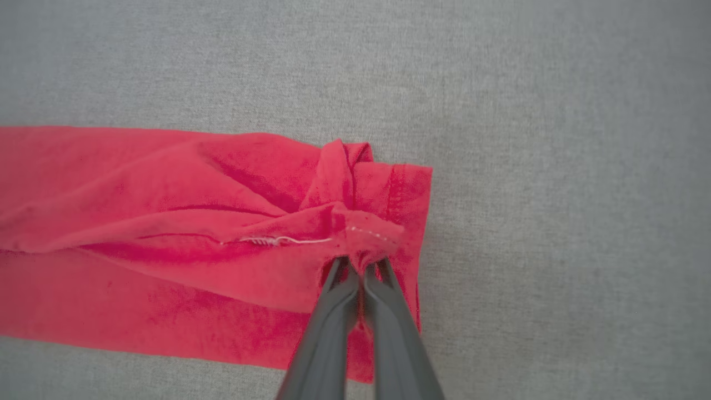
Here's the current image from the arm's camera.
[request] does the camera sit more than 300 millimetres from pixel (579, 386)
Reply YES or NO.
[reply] NO.
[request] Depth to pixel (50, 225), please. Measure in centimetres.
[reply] 15.7 centimetres.
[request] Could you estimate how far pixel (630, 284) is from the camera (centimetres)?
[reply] 13.6 centimetres.
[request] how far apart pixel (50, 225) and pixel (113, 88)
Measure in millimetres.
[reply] 102 millimetres.
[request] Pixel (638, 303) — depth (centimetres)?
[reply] 13.4 centimetres.
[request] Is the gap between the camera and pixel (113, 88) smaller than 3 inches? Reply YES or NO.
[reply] NO.
